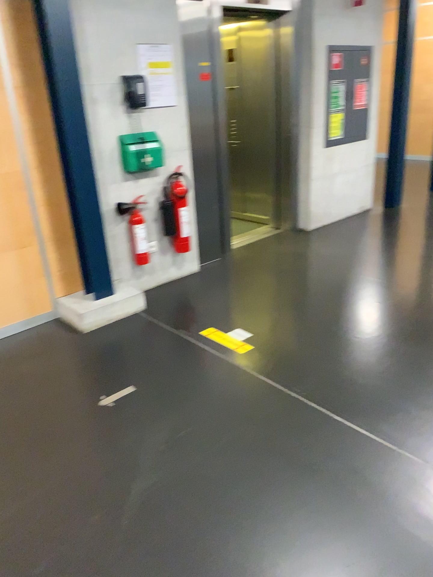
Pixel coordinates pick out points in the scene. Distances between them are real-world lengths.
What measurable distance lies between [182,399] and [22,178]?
179cm

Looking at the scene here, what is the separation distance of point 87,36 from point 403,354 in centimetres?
279

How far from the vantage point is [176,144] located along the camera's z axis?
383 centimetres

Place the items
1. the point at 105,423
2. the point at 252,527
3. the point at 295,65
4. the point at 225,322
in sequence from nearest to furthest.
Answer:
the point at 252,527 → the point at 105,423 → the point at 225,322 → the point at 295,65

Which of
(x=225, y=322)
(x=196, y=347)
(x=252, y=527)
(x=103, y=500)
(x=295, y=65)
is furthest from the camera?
(x=295, y=65)

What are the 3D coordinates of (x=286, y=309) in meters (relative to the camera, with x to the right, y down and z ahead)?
(0.50, 0.19, 3.39)

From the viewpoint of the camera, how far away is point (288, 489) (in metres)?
1.87

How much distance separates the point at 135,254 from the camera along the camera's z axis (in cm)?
381

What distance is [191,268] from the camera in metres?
4.23

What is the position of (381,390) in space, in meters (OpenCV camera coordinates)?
(0.84, 0.55, 2.44)

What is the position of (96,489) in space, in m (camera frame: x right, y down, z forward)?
(-0.48, 0.84, 1.94)

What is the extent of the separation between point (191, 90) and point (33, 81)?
4.30 feet

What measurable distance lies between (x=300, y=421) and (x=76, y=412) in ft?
3.66

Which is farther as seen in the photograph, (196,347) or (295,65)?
(295,65)

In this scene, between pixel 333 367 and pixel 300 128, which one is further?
pixel 300 128

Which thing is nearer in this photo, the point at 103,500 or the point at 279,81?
the point at 103,500

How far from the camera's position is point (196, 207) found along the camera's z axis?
420 centimetres

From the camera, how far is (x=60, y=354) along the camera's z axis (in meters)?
3.00

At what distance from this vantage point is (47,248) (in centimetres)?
332

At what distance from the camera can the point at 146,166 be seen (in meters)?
3.64

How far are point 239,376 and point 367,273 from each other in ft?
5.89

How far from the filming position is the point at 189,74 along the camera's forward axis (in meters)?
3.83

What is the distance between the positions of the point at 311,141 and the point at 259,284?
190 cm
